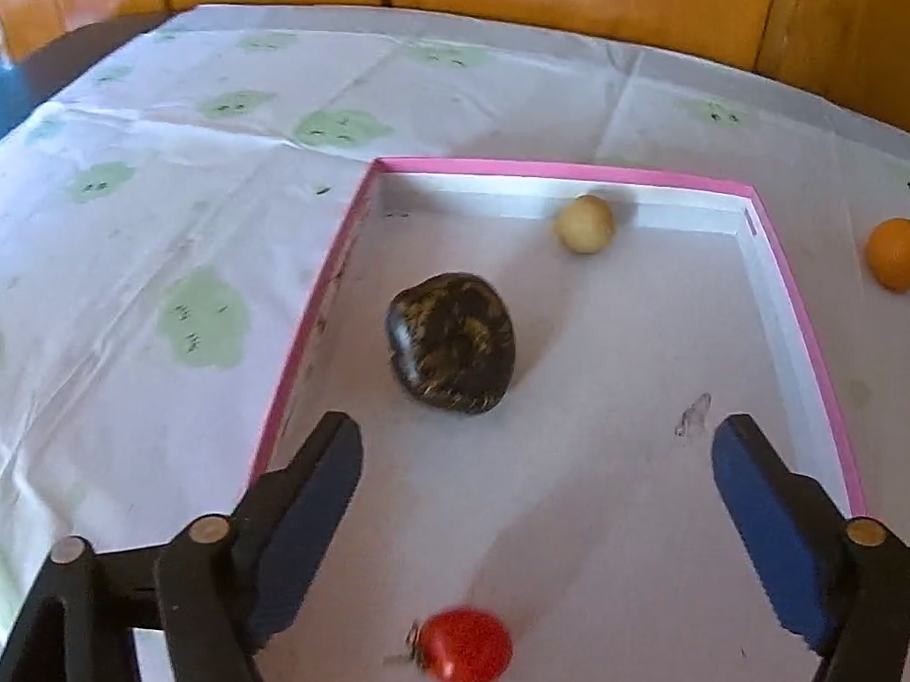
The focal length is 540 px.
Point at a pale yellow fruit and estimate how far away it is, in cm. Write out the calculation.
Position in the image: (585, 223)
Edges: (558, 239), (613, 212)
Size in the image = √((613 − 558)² + (239 − 212)²) = 61 px
Real size ≈ 2.7 cm
Depth = focal length × real size ÷ size in the image = 540 × 2.7 ÷ 61 = 23.9 cm
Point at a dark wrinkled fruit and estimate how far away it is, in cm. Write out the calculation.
Position in the image: (452, 342)
Edges: (439, 274), (464, 414)
Size in the image = √((464 − 439)² + (414 − 274)²) = 142 px
Real size ≈ 4.8 cm
Depth = focal length × real size ÷ size in the image = 540 × 4.8 ÷ 142 = 18.3 cm
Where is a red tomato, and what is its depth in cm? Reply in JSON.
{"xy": [463, 646], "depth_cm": 11.3}
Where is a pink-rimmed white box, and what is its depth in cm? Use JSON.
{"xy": [786, 292], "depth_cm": 20.5}
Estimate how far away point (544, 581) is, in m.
0.148
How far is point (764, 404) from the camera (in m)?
0.197
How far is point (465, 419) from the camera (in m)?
0.186
